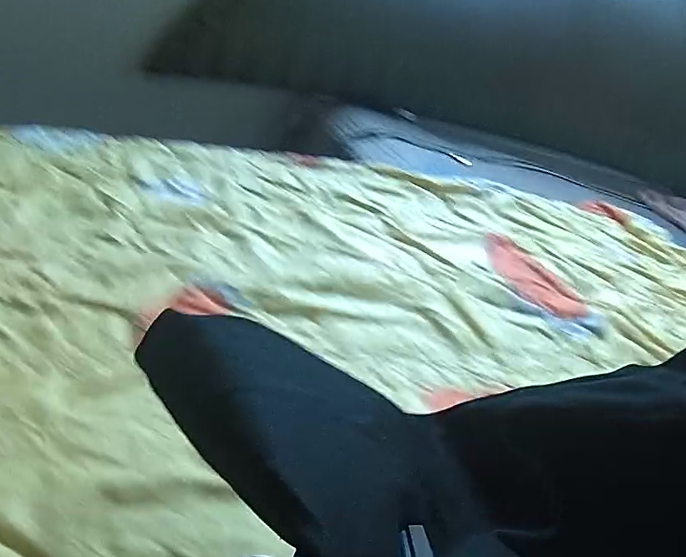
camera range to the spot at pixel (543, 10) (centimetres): 148
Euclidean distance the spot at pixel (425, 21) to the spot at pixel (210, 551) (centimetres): 143
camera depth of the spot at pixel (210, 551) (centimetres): 23
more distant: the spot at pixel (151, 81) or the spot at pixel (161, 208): spot at pixel (151, 81)
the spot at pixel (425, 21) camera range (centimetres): 143
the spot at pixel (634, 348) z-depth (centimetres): 52
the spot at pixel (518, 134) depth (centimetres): 161
